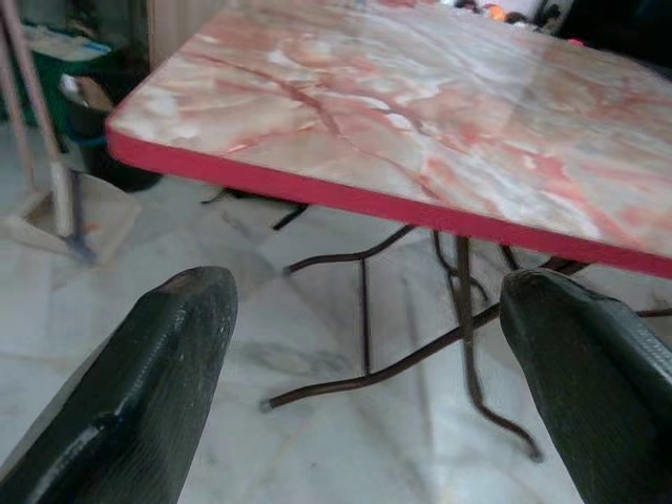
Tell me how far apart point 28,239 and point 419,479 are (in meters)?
1.079

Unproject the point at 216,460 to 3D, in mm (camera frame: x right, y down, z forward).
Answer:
(-238, 400, 804)

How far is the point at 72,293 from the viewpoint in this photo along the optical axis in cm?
97.3

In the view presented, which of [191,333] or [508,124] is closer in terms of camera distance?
[191,333]

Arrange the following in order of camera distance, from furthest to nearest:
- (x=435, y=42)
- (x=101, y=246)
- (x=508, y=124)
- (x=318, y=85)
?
(x=101, y=246), (x=435, y=42), (x=508, y=124), (x=318, y=85)

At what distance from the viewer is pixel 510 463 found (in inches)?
38.69

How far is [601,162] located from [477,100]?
121mm

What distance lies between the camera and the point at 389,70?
0.391 metres

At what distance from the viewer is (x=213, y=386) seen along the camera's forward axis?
8.9cm

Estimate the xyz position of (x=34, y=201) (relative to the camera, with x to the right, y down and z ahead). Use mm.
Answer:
(-791, -125, 1085)

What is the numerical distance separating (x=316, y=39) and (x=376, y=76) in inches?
3.11

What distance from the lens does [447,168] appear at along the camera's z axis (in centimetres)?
28.0

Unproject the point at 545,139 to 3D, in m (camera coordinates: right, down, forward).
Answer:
(0.178, -0.097, 0.372)

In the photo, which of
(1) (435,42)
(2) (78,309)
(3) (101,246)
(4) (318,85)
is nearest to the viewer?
(4) (318,85)

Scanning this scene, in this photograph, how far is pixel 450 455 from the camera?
3.136ft

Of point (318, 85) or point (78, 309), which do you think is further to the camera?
point (78, 309)

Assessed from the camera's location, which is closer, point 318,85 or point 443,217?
point 443,217

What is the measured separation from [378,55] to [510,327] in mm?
383

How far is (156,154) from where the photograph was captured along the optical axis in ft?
0.812

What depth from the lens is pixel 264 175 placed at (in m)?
0.250

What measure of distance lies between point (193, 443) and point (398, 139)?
0.251 m

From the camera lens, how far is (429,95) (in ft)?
1.224

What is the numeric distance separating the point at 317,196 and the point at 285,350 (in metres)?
0.837
